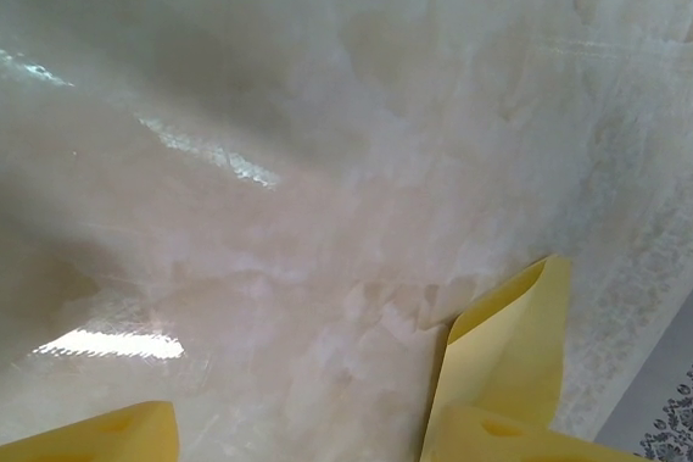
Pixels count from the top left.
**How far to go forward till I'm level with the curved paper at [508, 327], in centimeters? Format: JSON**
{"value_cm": 12.5}

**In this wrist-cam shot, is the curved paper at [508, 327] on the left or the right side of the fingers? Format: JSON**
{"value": "right"}

